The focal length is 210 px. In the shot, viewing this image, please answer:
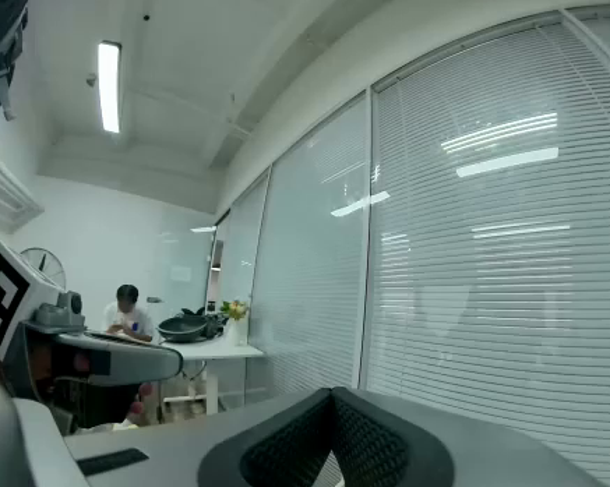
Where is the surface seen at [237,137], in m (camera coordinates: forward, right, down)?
(2.188, -0.726, -1.132)

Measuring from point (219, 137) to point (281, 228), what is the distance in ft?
5.20

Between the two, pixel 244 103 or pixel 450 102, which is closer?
pixel 450 102

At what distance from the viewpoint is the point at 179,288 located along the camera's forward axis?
206.2 cm

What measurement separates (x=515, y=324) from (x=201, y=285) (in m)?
2.48

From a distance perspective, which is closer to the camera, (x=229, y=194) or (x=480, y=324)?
(x=480, y=324)

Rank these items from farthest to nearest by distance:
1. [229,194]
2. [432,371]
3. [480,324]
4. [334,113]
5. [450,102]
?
1. [229,194]
2. [334,113]
3. [450,102]
4. [432,371]
5. [480,324]

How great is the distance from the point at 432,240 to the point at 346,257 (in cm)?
33.7

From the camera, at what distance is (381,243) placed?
69.5 centimetres

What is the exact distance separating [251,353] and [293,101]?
180.5cm

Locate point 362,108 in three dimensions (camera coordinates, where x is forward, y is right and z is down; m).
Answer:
(0.948, 0.257, -0.675)

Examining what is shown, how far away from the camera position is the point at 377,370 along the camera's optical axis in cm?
58.2

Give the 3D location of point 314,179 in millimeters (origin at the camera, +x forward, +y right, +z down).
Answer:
(1107, 46, -338)

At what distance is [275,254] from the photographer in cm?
125.2

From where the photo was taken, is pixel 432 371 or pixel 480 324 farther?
pixel 432 371

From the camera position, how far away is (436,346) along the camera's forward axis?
0.46 m

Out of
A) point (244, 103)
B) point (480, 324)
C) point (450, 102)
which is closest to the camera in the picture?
point (480, 324)

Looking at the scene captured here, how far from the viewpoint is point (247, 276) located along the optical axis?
1.49m

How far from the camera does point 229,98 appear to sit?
177.2 centimetres

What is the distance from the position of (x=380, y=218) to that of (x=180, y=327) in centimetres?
123.9

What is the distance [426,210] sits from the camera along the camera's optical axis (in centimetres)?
58.8

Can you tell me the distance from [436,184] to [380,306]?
434mm

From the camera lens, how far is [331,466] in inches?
22.30
